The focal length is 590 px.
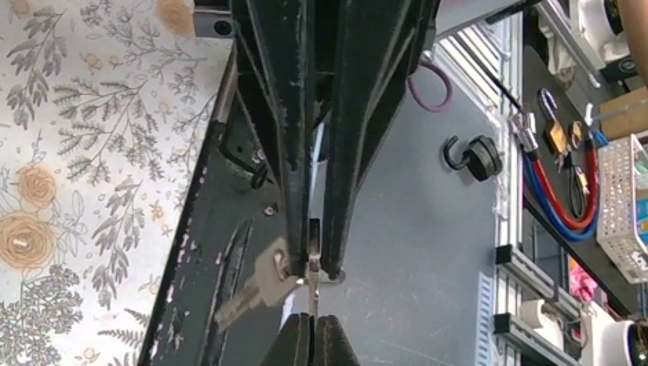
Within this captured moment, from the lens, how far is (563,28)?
139.5 centimetres

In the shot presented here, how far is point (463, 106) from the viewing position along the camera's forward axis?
0.95 metres

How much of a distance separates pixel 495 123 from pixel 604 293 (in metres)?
0.52

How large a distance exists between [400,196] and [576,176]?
68.8 centimetres

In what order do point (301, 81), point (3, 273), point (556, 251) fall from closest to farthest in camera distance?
1. point (301, 81)
2. point (3, 273)
3. point (556, 251)

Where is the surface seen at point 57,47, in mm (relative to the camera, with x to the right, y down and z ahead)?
(-205, -103, 465)

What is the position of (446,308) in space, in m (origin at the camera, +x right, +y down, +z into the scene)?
(0.158, 0.164, 0.755)

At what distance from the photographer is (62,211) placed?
42.9cm

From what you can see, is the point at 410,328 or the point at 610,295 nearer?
the point at 410,328

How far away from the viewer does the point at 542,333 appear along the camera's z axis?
0.90 metres

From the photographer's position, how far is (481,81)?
101.9 cm

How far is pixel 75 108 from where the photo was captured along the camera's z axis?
1.515 ft

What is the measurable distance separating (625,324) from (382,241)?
22.10 inches

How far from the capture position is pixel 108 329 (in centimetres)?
42.6

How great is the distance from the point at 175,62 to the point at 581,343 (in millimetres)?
820

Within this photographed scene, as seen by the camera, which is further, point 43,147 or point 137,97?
point 137,97

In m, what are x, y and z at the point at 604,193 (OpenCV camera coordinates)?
(0.645, 0.026, 1.363)

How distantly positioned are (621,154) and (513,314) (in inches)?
29.23

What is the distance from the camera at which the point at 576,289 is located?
114.9 cm

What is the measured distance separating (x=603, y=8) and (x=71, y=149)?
149.6 centimetres

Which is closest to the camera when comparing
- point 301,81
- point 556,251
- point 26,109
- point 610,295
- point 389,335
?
point 301,81

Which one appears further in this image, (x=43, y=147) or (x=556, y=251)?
(x=556, y=251)

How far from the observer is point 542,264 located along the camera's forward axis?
1056 millimetres
